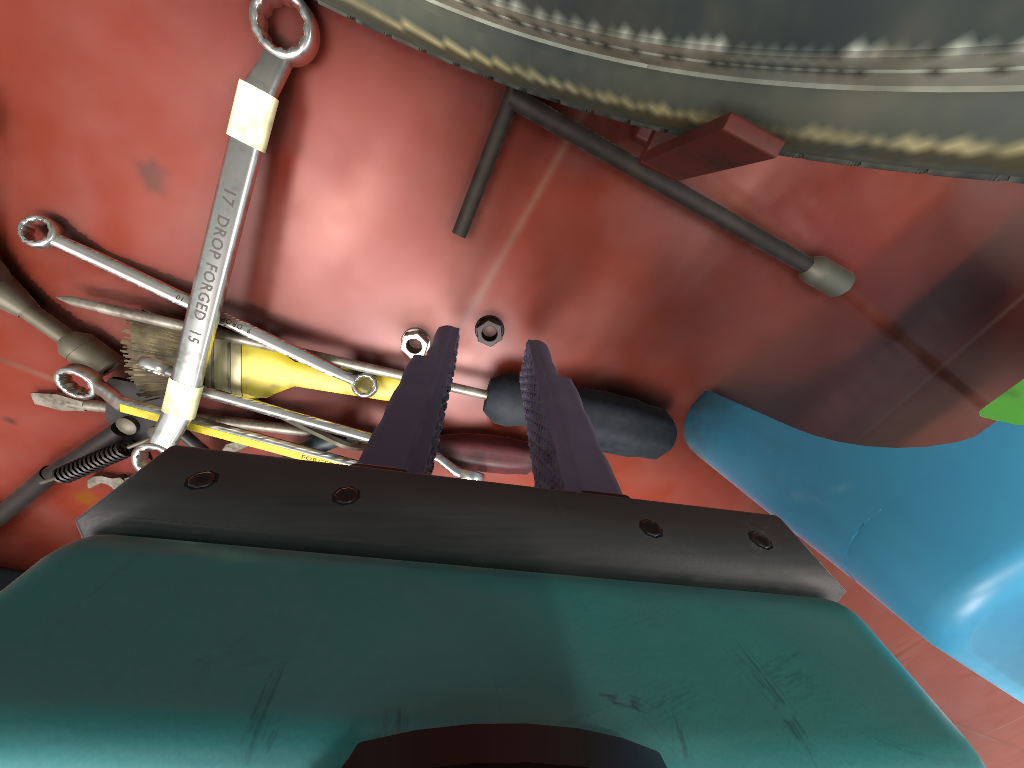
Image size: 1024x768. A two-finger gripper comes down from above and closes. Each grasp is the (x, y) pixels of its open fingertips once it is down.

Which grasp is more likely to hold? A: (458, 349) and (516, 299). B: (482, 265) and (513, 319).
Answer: A

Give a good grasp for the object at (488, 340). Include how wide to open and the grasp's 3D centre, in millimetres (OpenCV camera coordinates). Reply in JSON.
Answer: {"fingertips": [[458, 328], [519, 329]], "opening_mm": 37, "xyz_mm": [-14, -34, 236]}

